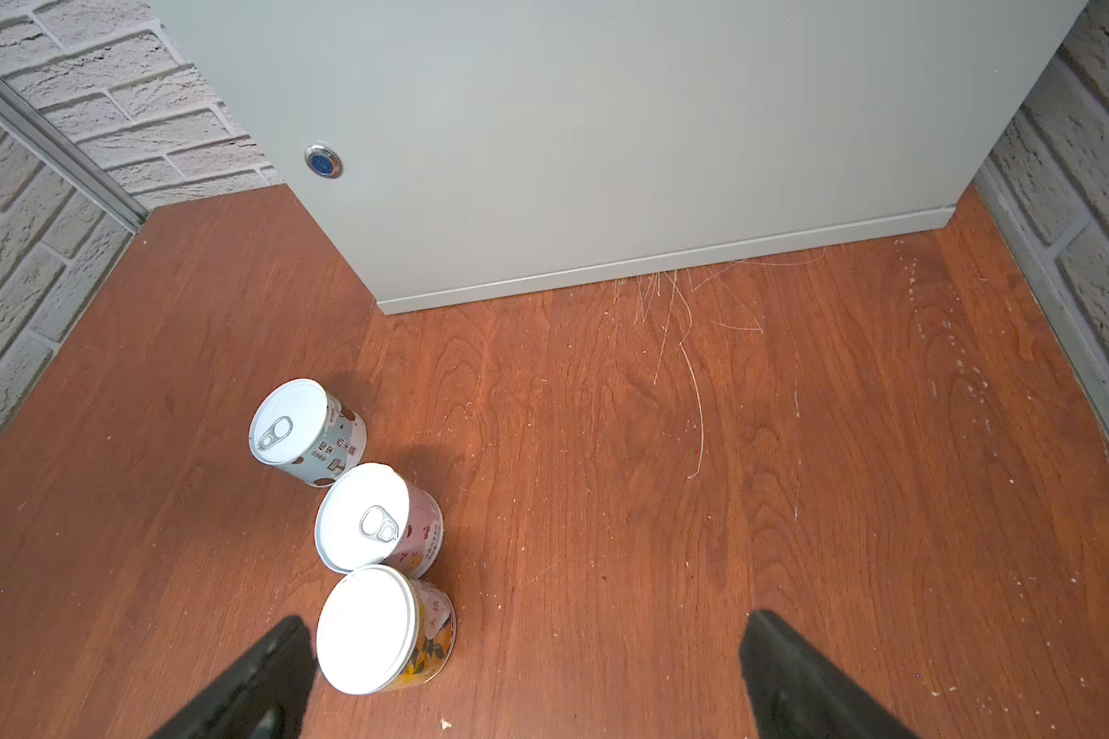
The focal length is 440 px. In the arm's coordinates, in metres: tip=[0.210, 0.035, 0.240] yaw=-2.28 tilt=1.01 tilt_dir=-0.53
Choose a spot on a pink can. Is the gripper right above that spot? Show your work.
Pink can: at (378, 521)
Going straight down, the gripper lands at: (616, 646)
Offset right in the image ≈ -0.157 m
Offset up in the image ≈ 0.075 m
Image right, in the arm's axes = (cos(yaw), sin(yaw)) = (cos(-2.28), sin(-2.28)) = (-0.651, -0.759)
Image up, in the arm's axes = (-sin(yaw), cos(yaw)) = (0.759, -0.651)
Move = offset right × image right + offset up × image up = -0.157 × (-0.651, -0.759) + 0.075 × (0.759, -0.651) = (0.159, 0.070) m
New position = tip + move = (0.210, 0.035) + (0.159, 0.070) = (0.369, 0.105) m
Length of the move = √(0.159² + 0.070²) = 0.174 m
Lined up (within 0.02 m)? 0.174 ≥ 0.02, so no
